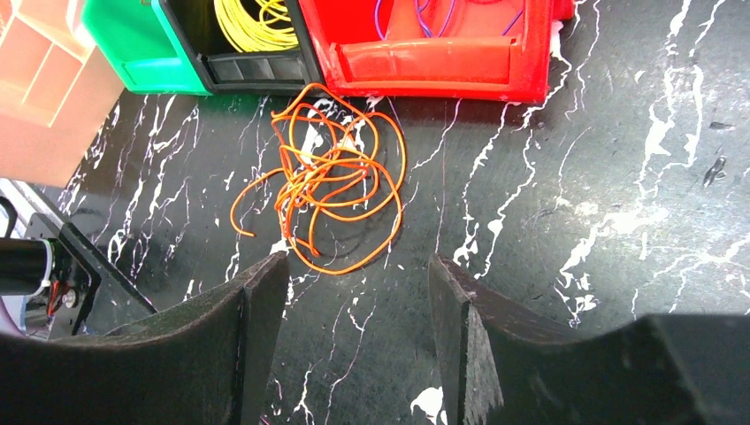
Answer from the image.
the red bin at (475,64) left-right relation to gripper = right
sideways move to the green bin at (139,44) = 20.1 centimetres left
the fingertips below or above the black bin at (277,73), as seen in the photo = below
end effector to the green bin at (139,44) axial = 25.7 centimetres
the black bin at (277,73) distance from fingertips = 15.5 centimetres
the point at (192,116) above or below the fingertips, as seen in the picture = above
